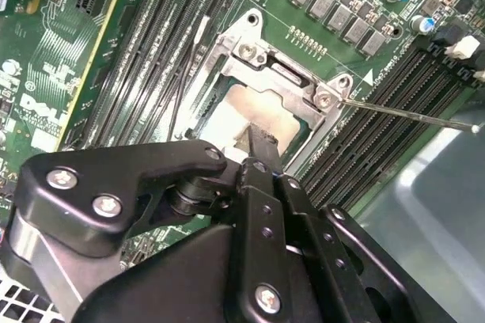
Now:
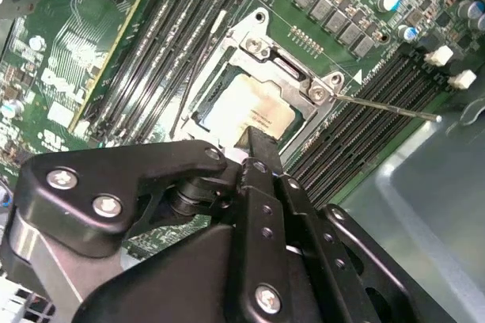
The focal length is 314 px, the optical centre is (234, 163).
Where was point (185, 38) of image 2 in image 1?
[170, 49]
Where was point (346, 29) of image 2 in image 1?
[352, 25]
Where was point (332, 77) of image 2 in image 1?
[339, 80]
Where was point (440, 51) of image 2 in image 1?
[463, 42]
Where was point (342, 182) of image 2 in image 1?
[357, 194]
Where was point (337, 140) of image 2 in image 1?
[349, 149]
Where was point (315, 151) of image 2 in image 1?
[325, 163]
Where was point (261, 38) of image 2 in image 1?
[255, 43]
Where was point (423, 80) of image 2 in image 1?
[444, 76]
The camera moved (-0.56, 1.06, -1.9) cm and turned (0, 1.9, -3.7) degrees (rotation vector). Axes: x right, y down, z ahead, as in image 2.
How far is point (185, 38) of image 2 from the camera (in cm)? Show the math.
Same point in image 1: (170, 49)
Lens distortion: small
Corrected for the turn = (170, 49) rotated by (0, -1.9, 3.7) degrees = (167, 44)
Shift in x = 167 - 185 = -18 px
Pixels from centre = 167 - 234 = -67 px
Depth = (focal length * move right - pixels from centre * move ahead) / shift = (314 * (-0.56) - (-67) * (-1.9)) / (-18) = (-175.84 - 127.3) / (-18) = -303.14 / (-18) = 16.8 cm
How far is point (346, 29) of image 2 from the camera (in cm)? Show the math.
Same point in image 1: (352, 25)
Lens distortion: small
Corrected for the turn = (352, 25) rotated by (0, -1.9, 3.7) degrees = (349, 34)
Shift in y = 34 - 29 = 5 px, too small to triangulate
Estimated depth: about 16.5 cm
